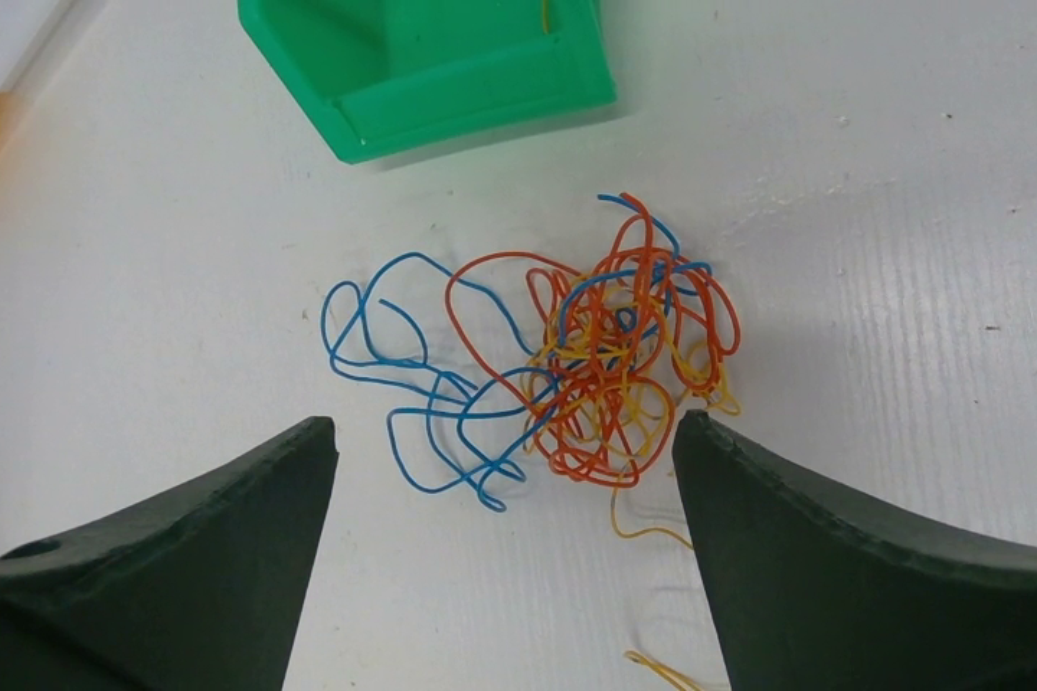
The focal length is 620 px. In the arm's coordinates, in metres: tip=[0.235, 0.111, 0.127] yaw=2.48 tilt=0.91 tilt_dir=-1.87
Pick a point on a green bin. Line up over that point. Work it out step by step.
Green bin: pixel (412, 97)
Going straight down, the gripper lands at: (596, 392)
Error right in the picture ~ -0.070 m
Error up in the picture ~ 0.110 m
Picture right, in the arm's axes = (cos(yaw), sin(yaw)) = (cos(2.48), sin(2.48)) = (-0.789, 0.614)
Picture up, in the arm's axes = (-sin(yaw), cos(yaw)) = (-0.614, -0.789)
Move = error right * picture right + error up * picture up = -0.070 * (-0.789, 0.614) + 0.110 * (-0.614, -0.789) = (-0.012, -0.130) m
New position = tip + move = (0.235, 0.111) + (-0.012, -0.130) = (0.223, -0.019) m
Length of the move = sqrt((-0.012)**2 + (-0.130)**2) = 0.131 m
Lined up before the move (within 0.02 m)? 0.131 >= 0.02, so no
